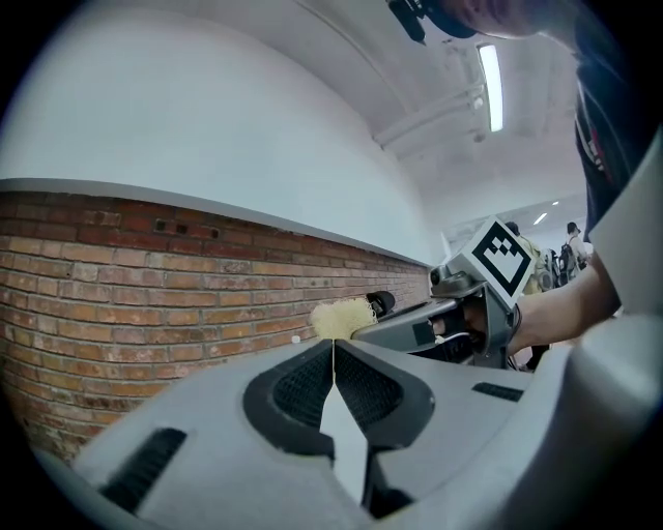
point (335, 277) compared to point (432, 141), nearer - point (335, 277)
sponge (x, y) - (341, 318)
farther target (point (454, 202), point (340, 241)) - point (454, 202)
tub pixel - tub not found
